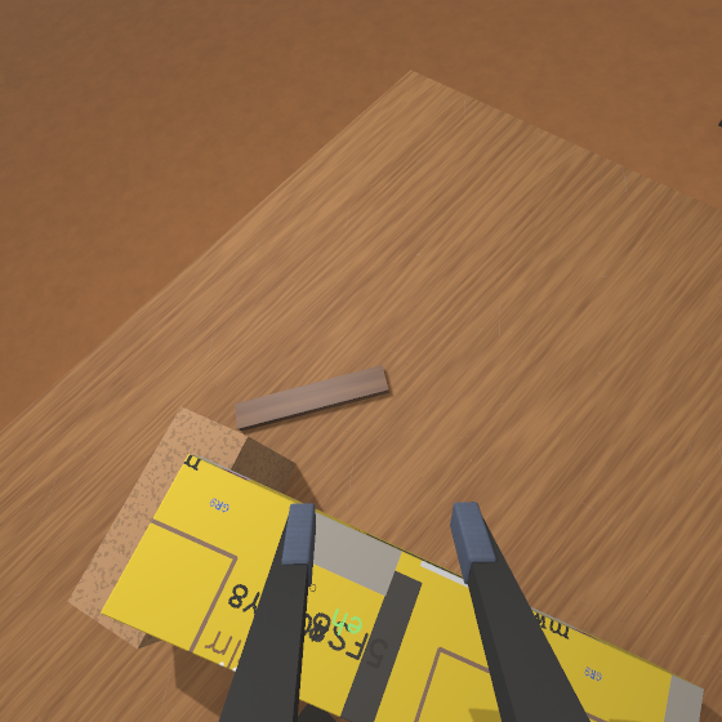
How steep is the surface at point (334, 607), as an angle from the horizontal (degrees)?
20
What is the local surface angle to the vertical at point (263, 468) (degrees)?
0
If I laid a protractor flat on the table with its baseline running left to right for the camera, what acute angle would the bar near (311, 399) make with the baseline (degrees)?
12
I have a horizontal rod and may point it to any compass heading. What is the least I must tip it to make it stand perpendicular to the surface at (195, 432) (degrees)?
90
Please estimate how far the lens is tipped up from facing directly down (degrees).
24
